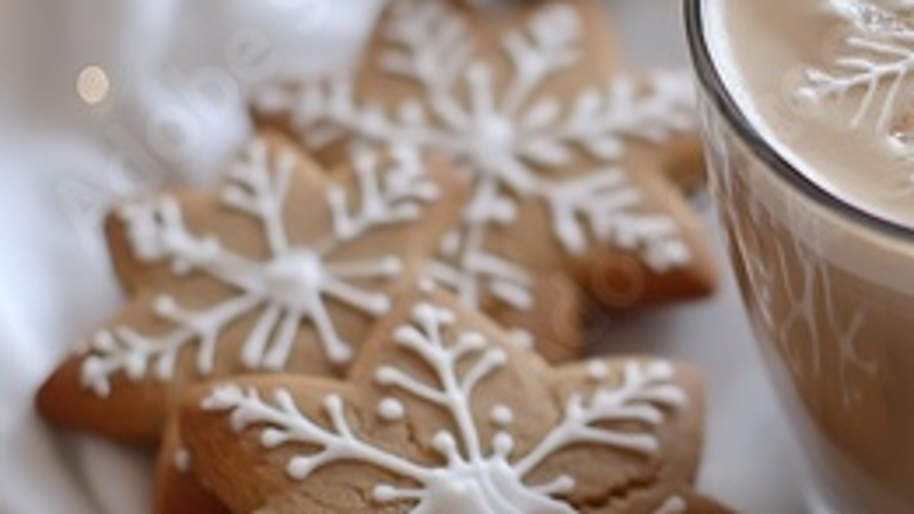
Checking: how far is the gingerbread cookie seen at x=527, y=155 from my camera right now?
About 48.8 centimeters
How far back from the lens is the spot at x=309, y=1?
About 52.8 centimeters
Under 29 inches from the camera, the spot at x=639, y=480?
Yes
